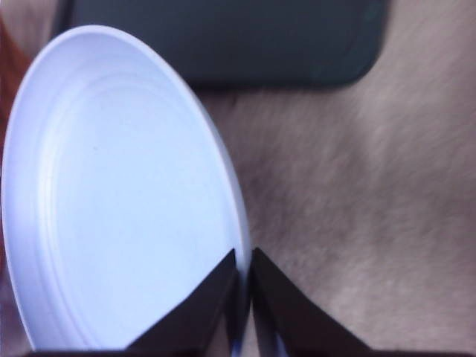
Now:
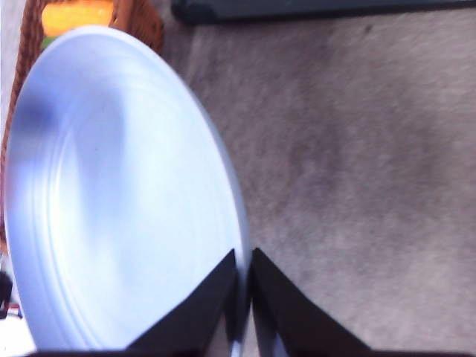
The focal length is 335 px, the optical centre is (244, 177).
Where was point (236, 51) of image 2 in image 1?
hidden
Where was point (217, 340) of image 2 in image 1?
on the gripper
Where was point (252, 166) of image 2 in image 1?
hidden
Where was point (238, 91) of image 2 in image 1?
hidden
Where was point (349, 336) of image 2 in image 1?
on the gripper
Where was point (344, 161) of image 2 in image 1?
hidden
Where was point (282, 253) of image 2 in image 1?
hidden
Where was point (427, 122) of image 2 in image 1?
[283, 191]
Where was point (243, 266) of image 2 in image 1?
on the gripper
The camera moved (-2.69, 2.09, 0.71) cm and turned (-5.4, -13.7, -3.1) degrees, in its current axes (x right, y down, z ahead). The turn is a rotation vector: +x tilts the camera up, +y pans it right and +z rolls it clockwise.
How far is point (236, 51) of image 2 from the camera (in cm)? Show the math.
Same point in image 1: hidden, so can't triangulate
Estimated depth: about 25.9 cm
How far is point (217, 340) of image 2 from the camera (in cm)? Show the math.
Same point in image 1: it moves with the camera, so can't triangulate
Estimated depth: about 7.1 cm
